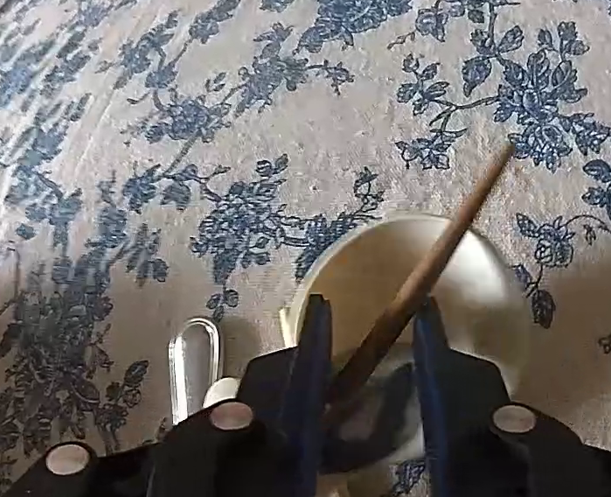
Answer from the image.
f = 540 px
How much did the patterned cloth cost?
Can't tell from the photo.

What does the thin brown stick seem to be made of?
It seems to be made of wood.

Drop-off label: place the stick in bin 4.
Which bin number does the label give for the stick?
The label gives bin 4.

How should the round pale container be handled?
Gently, keeping it upright.

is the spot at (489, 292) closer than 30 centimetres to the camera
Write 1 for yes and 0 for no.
1

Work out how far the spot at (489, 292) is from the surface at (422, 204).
about 4.6 centimetres

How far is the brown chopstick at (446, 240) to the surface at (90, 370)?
about 12.7 centimetres

